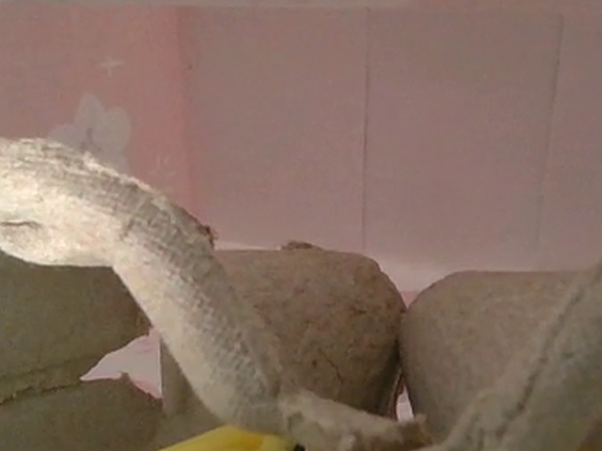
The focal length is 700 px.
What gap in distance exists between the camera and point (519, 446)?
0.059 meters

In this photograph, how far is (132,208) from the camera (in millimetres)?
69

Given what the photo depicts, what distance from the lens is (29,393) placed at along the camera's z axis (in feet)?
0.366

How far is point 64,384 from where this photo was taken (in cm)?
11.3

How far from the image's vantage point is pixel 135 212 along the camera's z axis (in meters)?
0.069

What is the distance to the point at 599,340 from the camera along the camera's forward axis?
57 mm

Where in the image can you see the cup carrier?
[283, 325]

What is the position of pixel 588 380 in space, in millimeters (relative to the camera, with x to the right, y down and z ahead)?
(24, 13, 57)

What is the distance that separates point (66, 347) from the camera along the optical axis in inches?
4.32

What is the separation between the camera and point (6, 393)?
109mm
